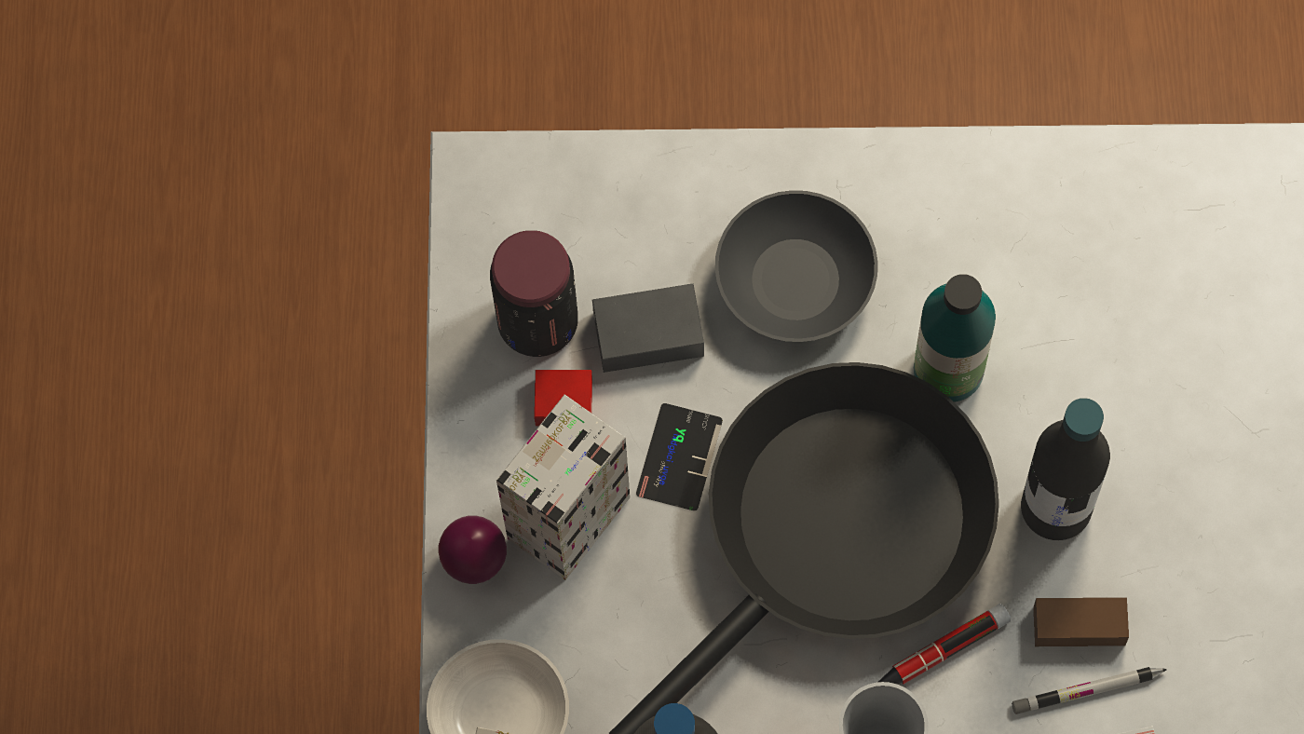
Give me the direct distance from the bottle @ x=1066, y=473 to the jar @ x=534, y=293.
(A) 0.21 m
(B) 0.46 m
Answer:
B
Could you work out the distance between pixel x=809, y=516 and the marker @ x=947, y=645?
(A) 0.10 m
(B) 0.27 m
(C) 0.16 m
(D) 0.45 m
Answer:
C
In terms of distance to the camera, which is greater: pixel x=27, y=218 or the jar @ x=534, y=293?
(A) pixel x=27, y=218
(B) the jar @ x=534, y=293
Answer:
A
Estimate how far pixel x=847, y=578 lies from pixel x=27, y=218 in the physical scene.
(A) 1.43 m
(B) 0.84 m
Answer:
A
